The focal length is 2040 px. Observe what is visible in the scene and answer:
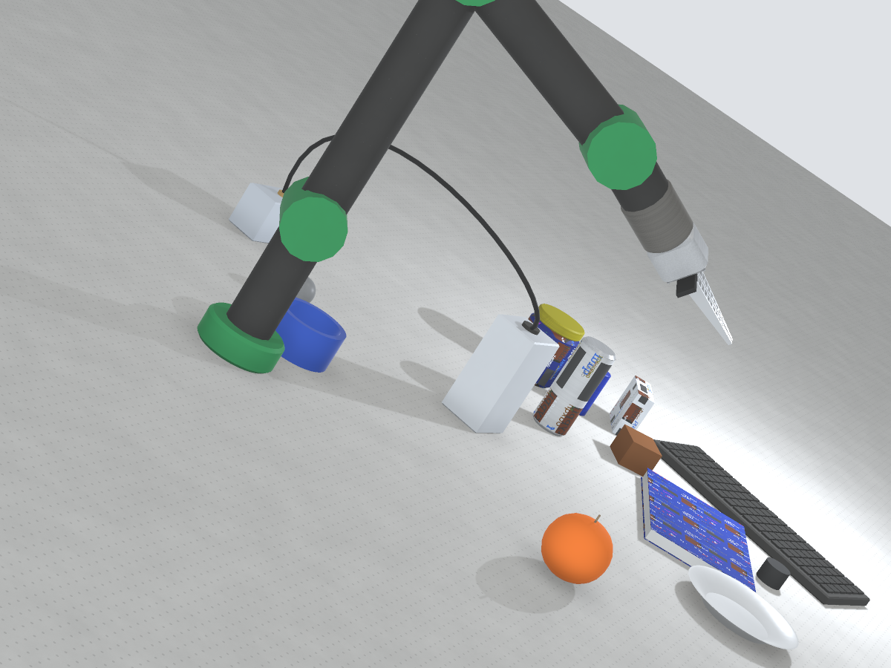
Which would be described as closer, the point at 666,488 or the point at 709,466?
the point at 666,488

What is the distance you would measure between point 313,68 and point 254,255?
1.307 m

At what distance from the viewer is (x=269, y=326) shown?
2.318 m

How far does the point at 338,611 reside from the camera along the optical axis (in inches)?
74.89

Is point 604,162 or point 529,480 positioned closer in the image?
point 604,162

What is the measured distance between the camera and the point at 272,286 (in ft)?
7.532

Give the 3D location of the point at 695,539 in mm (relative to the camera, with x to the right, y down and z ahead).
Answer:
(323, 265, 2639)

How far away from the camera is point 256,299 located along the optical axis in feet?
7.556

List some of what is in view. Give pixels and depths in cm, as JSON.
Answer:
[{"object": "book", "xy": [693, 530], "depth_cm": 266.8}]

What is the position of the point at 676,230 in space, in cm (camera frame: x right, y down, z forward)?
(25.6, -11.5, 226.4)

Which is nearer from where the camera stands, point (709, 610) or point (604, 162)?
point (604, 162)

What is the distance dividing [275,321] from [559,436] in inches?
22.78

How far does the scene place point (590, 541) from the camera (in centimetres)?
225.9

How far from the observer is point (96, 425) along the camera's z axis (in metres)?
1.962

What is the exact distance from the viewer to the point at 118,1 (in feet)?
11.576

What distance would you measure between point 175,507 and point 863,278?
391.4cm

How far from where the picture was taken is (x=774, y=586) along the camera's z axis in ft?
8.849

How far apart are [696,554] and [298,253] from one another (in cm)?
68.5
